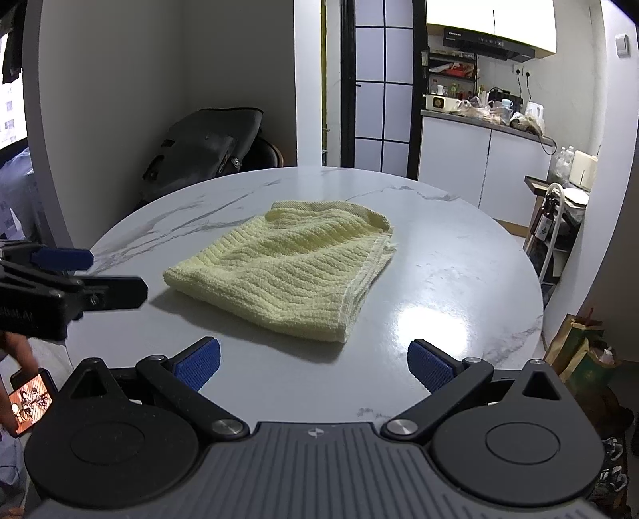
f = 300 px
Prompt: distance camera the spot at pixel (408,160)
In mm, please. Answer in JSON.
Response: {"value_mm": 2397}

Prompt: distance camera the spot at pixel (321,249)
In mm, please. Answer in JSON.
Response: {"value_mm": 280}

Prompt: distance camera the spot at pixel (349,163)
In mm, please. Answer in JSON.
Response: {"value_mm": 2619}

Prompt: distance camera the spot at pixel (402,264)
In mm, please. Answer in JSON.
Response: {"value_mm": 282}

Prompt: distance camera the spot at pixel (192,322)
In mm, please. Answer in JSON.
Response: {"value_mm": 214}

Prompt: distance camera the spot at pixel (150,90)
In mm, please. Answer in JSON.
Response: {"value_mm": 773}

